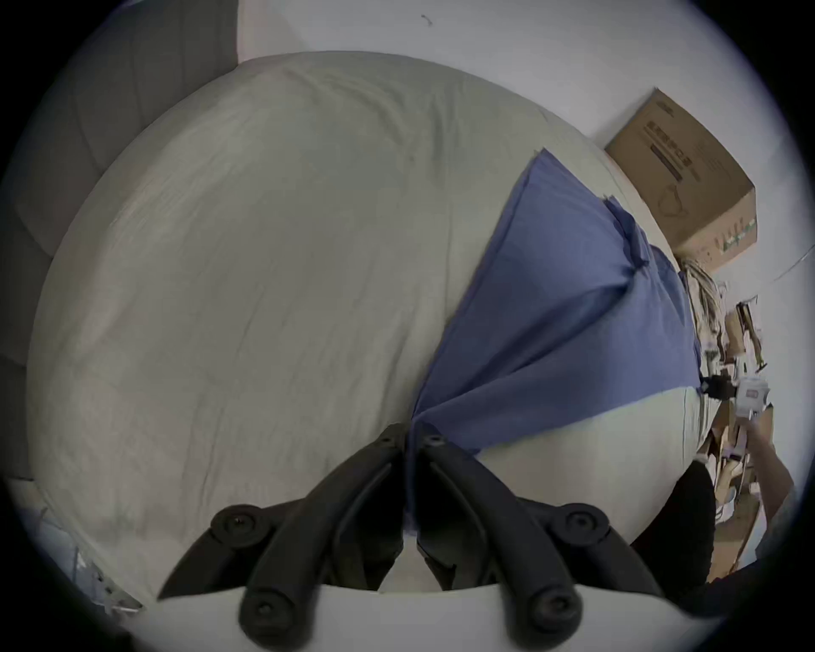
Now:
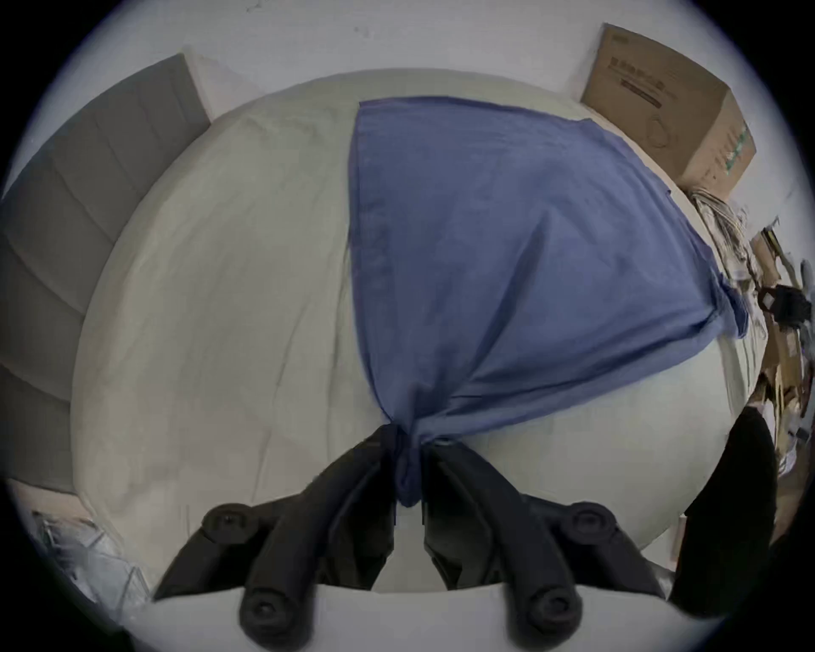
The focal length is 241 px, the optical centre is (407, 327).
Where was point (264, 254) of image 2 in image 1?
[332, 251]
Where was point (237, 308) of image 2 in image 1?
[296, 318]
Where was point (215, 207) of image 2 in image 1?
[250, 161]
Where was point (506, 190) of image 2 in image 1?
[565, 249]
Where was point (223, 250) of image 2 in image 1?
[265, 225]
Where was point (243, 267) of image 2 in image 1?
[301, 260]
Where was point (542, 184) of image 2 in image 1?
[589, 248]
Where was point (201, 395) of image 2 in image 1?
[238, 426]
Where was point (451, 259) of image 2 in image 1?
[526, 312]
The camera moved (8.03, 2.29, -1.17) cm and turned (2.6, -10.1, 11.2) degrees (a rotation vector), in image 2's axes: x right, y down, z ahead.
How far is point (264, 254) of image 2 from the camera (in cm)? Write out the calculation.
In image 1: (332, 251)
Lens distortion: too large to triangulate
Depth ≈ 15.7 cm
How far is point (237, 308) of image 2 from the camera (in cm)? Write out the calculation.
In image 1: (296, 318)
Lens distortion: too large to triangulate
Depth ≈ 14.0 cm
